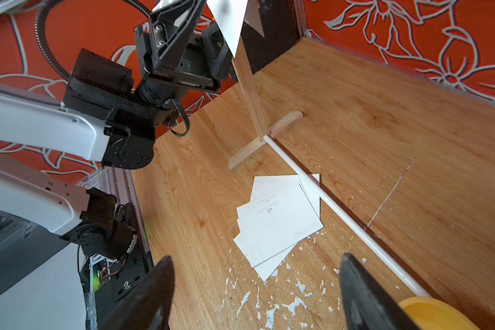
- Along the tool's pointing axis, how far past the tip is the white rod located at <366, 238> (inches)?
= 7.8
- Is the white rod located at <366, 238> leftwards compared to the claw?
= No
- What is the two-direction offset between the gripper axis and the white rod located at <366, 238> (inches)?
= 6.6 to the right, 8.4 down
